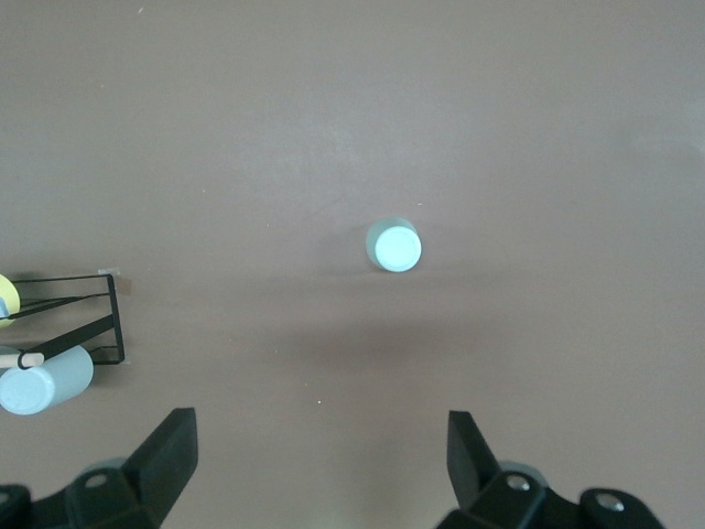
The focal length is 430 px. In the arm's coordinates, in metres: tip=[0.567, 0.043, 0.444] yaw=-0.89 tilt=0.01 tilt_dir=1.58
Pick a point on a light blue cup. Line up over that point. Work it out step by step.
Light blue cup: at (392, 237)
Going straight down, the gripper lands at: (347, 273)
Gap right in the image ≈ 0.058 m
Gap up in the image ≈ 0.054 m
Image right, in the arm's axes = (cos(yaw), sin(yaw)) = (cos(-0.89), sin(-0.89)) = (0.629, -0.777)
Image up, in the arm's axes = (-sin(yaw), cos(yaw)) = (0.777, 0.629)
Move = gap right · image right + gap up · image up = 0.058 · (0.629, -0.777) + 0.054 · (0.777, 0.629) = (0.078, -0.011) m
Target = tip + move = (0.567, 0.043) + (0.078, -0.011) = (0.645, 0.032) m
Distance to move = √(0.078² + (-0.011)²) = 0.079 m
Already lined up (within 0.02 m)? 0.079 ≥ 0.02, so no
